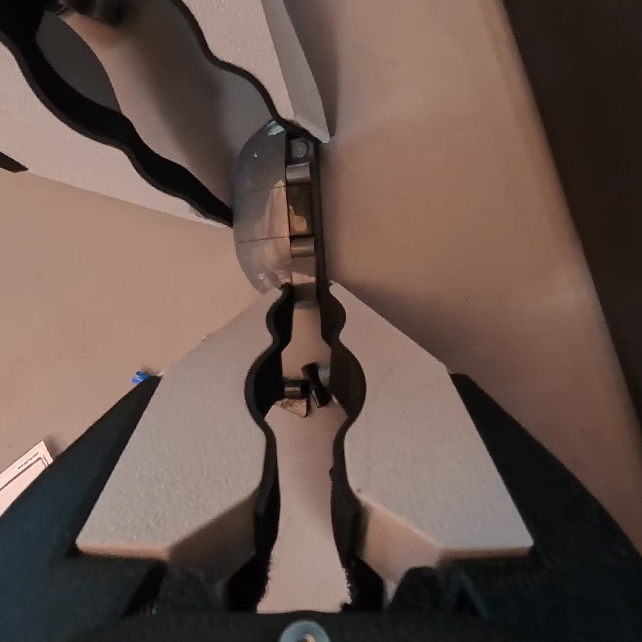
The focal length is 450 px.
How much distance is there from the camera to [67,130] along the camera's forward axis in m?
0.115

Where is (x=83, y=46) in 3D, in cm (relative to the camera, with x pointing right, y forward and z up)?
(-7.6, 14.6, 8.8)

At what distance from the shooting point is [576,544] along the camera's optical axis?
2.50 inches

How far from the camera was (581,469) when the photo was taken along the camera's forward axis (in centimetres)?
14.8

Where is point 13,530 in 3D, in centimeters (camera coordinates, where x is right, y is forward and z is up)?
(-4.4, 6.3, -3.0)

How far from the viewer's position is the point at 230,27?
0.107 meters

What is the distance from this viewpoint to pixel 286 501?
0.585 feet

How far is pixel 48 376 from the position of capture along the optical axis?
8.01 inches

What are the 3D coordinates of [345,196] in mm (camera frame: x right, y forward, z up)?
(8, 158, 42)

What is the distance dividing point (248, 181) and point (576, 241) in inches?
4.17

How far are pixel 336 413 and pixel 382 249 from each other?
6.2cm

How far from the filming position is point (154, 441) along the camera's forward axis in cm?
7.8

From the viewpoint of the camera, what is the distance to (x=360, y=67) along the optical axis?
5.96 inches

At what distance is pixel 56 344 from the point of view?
0.200 metres
